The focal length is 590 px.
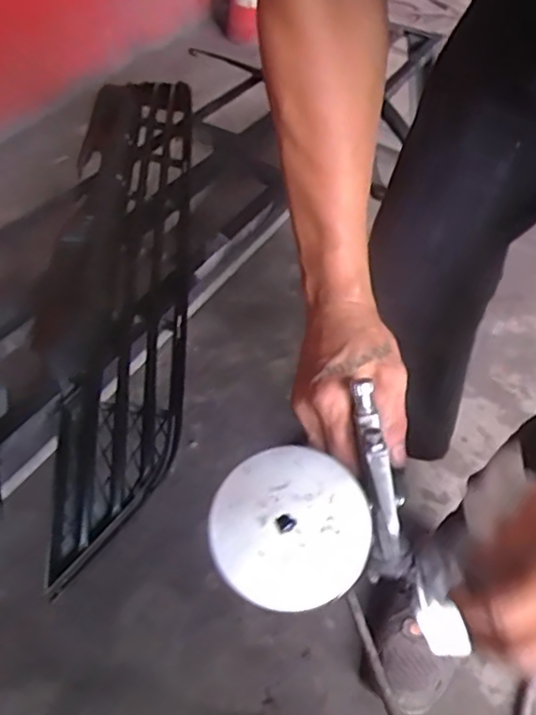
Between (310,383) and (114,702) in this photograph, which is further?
(114,702)

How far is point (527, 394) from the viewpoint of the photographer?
3.781 feet

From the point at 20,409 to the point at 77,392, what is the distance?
0.057 meters

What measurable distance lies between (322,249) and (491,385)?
2.972 feet

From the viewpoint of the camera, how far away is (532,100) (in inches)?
19.80

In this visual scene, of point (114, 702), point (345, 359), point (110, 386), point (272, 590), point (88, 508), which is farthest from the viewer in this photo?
point (114, 702)

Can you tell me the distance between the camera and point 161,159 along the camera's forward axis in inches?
36.77

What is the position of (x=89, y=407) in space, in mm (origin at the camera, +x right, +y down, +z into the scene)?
(-186, 53, 623)

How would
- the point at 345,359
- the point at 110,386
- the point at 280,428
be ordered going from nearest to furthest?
the point at 345,359 < the point at 110,386 < the point at 280,428

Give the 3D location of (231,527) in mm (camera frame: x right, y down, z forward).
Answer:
(-18, 84, 287)

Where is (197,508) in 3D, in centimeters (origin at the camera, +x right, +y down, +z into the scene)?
(-11.3, 24.4, 94.4)

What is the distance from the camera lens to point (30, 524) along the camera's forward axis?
86.0 centimetres

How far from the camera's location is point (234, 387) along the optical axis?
1.111m

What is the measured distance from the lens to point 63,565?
55.8 cm

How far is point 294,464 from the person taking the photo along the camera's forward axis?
0.974 feet

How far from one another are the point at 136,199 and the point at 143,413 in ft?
1.150

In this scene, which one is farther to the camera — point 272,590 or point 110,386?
point 110,386

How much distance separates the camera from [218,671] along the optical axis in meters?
0.787

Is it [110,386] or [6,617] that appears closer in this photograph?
[110,386]

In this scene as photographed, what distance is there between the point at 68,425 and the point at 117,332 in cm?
13.1

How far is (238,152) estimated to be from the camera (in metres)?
1.050

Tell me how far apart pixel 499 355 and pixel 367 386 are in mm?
953

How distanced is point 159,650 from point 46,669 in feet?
0.484
